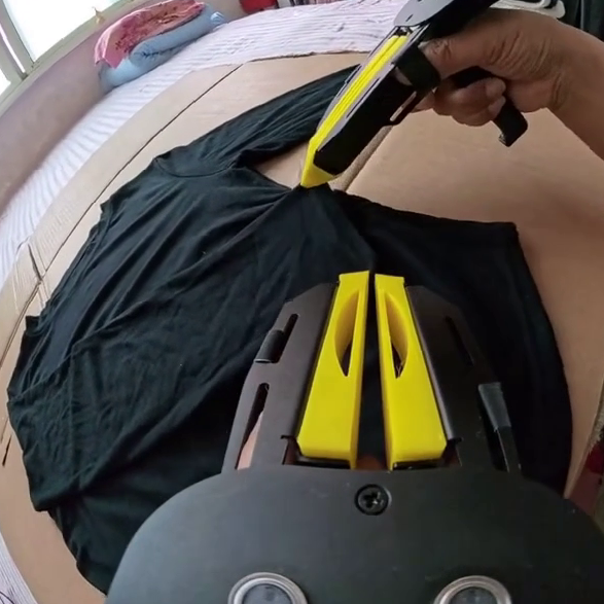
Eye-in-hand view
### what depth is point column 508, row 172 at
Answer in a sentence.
The depth of point column 508, row 172 is 25 cm.

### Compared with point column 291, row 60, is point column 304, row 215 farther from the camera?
nope

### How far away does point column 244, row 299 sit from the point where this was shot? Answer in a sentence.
The distance from the camera to point column 244, row 299 is 28 cm.

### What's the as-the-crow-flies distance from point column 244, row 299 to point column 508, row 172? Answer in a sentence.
Measured point to point, point column 244, row 299 and point column 508, row 172 are 32 cm apart.

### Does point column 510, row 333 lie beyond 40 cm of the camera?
nope

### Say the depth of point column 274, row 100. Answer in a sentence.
Looking through the camera, point column 274, row 100 is about 47 cm away.

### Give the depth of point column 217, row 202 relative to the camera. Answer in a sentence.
The range from the camera to point column 217, row 202 is 36 cm.

